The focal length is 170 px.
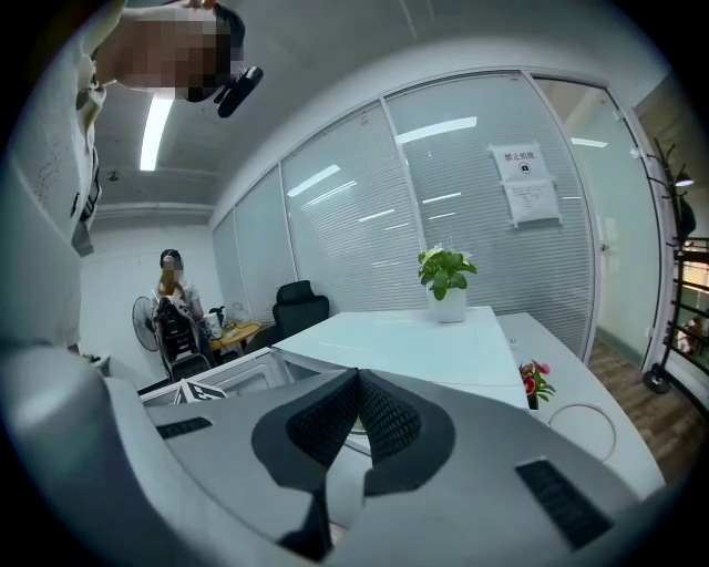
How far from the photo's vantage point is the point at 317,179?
2.951m

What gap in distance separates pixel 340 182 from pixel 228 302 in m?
6.732

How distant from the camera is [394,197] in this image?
90.00 inches

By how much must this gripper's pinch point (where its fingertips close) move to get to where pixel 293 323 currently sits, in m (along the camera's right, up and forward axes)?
(-1.110, -0.866, 3.052)

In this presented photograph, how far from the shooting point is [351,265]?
2.821 metres

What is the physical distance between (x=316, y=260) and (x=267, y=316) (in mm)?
2644

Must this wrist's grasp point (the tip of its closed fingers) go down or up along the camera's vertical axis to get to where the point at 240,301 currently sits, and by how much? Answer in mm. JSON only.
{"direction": "down", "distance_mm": 829}

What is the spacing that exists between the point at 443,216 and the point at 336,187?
1860 mm

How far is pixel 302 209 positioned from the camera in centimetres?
323.1

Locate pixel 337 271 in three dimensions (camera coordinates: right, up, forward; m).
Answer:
(-0.215, 0.106, 2.989)

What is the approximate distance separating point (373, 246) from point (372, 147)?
65.16 inches

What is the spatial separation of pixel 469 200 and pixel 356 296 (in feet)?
7.325

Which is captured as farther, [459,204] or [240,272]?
[240,272]

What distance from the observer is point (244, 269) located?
16.154ft

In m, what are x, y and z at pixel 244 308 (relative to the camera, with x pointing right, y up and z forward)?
(-3.776, -1.108, 5.387)

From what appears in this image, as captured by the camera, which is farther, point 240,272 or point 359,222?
point 240,272

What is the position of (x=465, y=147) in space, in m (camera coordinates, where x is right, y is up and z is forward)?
(1.591, 1.775, 1.650)

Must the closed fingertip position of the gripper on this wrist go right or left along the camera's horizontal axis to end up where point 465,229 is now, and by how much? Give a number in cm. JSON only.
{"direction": "right", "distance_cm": 152.6}

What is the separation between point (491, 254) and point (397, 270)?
1313 mm

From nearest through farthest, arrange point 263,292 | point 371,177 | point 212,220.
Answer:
point 371,177 → point 263,292 → point 212,220

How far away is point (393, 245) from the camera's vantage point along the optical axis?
2.408 m

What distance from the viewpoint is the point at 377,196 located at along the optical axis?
2418mm

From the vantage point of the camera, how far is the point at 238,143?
14.728ft

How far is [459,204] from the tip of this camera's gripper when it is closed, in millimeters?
2497

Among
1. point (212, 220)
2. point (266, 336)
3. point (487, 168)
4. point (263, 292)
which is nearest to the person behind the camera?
point (487, 168)

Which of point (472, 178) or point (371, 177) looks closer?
point (472, 178)

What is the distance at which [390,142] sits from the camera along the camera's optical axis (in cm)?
215.7
